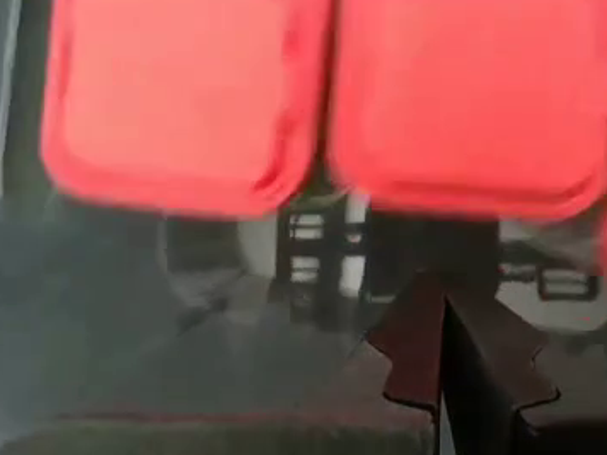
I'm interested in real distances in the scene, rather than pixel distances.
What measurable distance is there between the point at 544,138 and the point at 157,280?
0.141m

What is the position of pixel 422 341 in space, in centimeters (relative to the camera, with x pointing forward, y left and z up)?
(7.4, -1.6, -1.5)

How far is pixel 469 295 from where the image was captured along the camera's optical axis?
90mm

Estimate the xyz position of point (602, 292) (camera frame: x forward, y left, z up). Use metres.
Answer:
(0.160, -0.093, -0.020)

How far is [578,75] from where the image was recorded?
3.15 inches

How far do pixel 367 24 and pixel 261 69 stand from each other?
0.018 meters

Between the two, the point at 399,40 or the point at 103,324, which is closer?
the point at 399,40

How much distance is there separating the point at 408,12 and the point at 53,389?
0.176 m

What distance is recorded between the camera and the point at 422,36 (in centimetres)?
8.4

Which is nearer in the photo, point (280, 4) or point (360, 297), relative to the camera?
point (280, 4)

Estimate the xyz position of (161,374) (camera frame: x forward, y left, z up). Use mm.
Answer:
(193, 46, -48)

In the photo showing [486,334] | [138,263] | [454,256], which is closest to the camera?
[486,334]

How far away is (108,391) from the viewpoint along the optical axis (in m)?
0.197

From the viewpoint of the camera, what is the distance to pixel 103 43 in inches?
3.71

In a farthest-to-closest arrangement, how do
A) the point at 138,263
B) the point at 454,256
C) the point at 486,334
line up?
the point at 138,263 > the point at 454,256 > the point at 486,334

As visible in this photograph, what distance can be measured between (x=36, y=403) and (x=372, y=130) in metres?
0.169

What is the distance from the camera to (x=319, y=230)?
0.584ft

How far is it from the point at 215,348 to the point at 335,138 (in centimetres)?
11.8

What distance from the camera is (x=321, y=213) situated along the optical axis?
0.177 meters

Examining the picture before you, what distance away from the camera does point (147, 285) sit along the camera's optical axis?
0.627 feet

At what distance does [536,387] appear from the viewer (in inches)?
2.34

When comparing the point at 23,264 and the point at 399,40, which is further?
the point at 23,264
